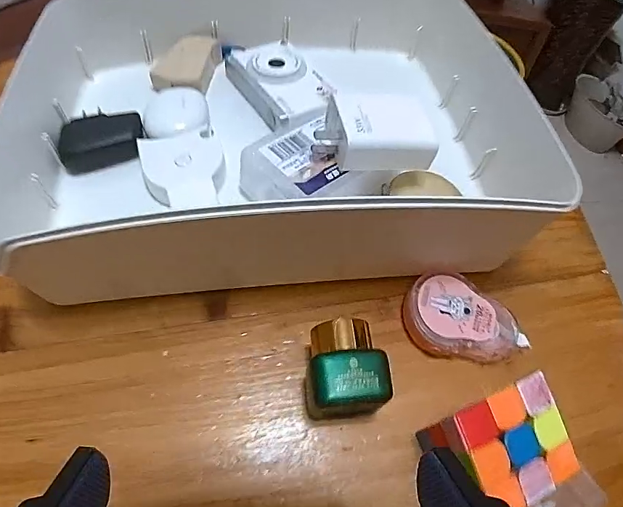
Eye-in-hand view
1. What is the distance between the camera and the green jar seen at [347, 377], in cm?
Approximately 19.1 cm.
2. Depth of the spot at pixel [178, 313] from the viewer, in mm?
The camera is 236 mm from the spot at pixel [178, 313].
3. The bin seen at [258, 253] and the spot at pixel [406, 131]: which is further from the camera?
My answer is the spot at pixel [406, 131].
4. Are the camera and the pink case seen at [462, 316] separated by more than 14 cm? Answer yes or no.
yes
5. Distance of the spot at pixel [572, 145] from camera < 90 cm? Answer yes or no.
no
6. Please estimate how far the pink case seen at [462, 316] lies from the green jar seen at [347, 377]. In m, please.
The distance is about 0.082 m.
